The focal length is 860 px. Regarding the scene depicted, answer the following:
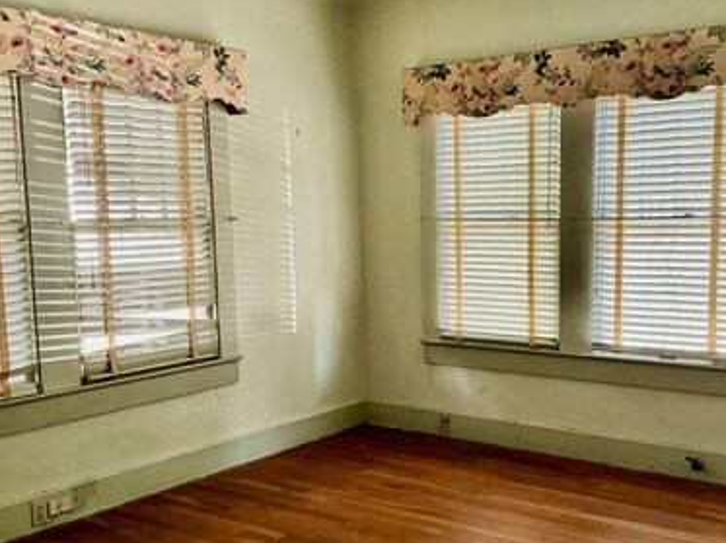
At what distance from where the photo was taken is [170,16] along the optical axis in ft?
14.5

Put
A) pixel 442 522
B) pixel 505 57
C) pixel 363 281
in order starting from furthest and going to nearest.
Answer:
1. pixel 363 281
2. pixel 505 57
3. pixel 442 522

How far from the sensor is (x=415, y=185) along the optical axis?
5.24 m

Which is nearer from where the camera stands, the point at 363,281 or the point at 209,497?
the point at 209,497

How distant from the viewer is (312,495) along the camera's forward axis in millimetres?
4236

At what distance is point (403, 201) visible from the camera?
5.31 m

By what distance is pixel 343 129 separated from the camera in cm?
542

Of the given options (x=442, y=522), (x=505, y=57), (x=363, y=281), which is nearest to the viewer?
(x=442, y=522)

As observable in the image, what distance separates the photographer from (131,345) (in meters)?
4.24

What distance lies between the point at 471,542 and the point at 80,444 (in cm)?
185

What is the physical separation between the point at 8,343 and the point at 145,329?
69cm

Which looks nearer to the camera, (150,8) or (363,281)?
(150,8)

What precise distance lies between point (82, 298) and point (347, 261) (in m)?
1.86

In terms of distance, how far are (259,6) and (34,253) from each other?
1916 mm

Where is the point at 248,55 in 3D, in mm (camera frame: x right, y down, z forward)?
(-608, -1154, 4812)

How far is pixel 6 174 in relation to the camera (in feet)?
12.3

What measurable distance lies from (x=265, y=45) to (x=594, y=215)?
203 centimetres

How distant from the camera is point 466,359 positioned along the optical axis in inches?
199

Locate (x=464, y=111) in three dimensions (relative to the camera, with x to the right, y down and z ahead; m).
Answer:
(0.57, -0.89, 4.89)

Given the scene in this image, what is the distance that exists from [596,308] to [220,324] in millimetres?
2004

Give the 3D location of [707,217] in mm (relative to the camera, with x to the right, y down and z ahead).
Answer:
(1675, -267, 4102)

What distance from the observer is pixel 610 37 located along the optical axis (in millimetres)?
4395
